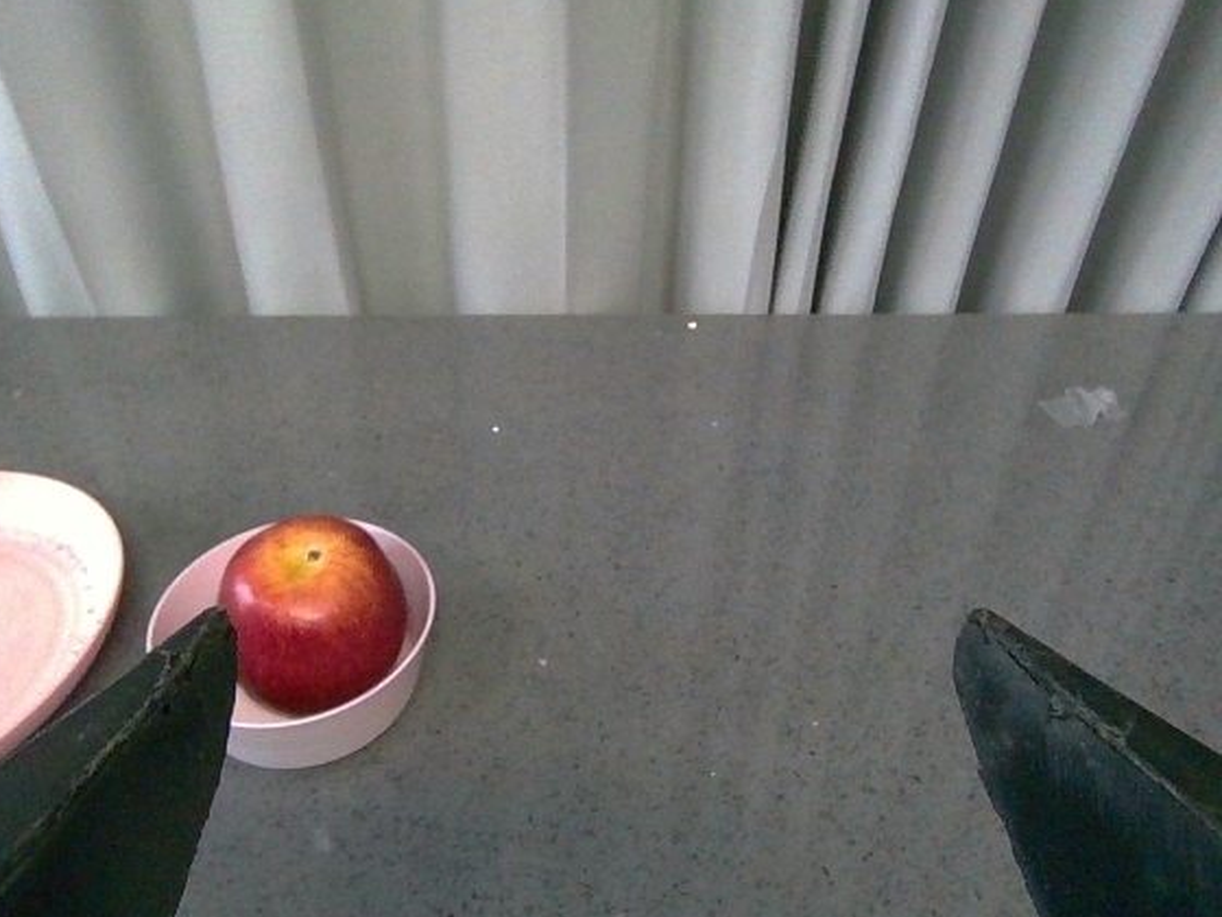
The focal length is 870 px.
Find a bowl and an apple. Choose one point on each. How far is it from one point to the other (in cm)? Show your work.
Bowl: pixel (273, 739), depth ≈ 33.9 cm
Apple: pixel (313, 597), depth ≈ 33.8 cm
Gap in the image plane ≈ 5.8 cm
Depth gap = 33.9 − 33.8 = 0.1 cm
Straight-line distance = √(gap in the image plane² + depth gap²) = √(5.8² + 0.1²) = 5.8 cm
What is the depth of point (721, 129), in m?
0.612
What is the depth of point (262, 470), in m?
0.533
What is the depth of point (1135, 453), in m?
0.542
